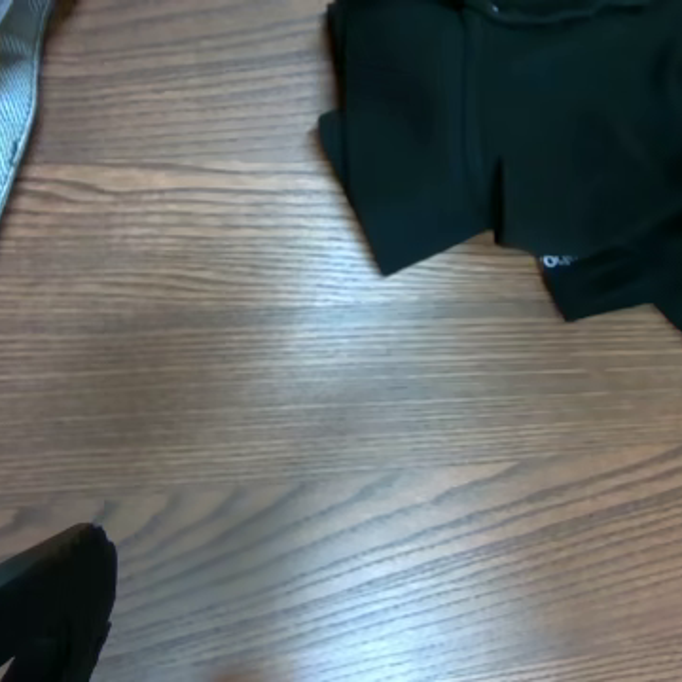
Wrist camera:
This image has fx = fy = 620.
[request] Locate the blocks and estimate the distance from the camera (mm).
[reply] Not in the image.
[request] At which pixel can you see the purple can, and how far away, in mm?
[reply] Not visible.
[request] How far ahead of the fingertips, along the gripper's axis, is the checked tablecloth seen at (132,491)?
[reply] Not in view.
